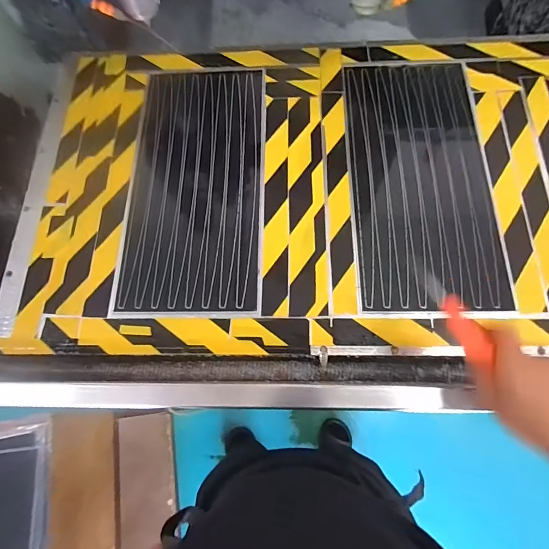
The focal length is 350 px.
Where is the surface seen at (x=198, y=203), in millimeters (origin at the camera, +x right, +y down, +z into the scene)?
(-126, -117, 573)

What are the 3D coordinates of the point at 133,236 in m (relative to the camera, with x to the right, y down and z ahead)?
(-0.227, -0.061, 0.557)

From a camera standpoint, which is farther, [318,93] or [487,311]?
[318,93]

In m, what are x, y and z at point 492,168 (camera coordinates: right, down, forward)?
(0.357, -0.175, 0.568)

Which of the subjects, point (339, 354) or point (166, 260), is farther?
point (166, 260)

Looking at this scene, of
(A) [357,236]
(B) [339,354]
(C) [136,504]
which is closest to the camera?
(B) [339,354]

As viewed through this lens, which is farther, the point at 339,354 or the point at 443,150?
the point at 443,150

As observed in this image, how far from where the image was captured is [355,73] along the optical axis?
64.5cm

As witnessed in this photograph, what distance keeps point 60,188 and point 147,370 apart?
34.6cm

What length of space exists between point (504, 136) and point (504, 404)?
470mm

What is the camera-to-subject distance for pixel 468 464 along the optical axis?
0.639 metres

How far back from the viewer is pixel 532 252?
0.516 meters

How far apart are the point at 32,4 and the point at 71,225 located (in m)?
0.558

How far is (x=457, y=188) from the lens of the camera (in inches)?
22.04

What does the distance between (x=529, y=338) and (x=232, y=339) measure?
0.416 metres

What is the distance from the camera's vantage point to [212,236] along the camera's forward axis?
552 mm

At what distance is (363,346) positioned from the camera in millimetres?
488

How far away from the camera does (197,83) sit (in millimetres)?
657

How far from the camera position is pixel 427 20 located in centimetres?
104.7

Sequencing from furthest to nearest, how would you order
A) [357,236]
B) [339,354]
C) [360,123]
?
1. [360,123]
2. [357,236]
3. [339,354]

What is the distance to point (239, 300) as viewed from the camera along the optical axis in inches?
20.44

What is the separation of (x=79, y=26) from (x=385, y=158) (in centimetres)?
76.0

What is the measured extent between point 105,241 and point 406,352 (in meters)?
0.489
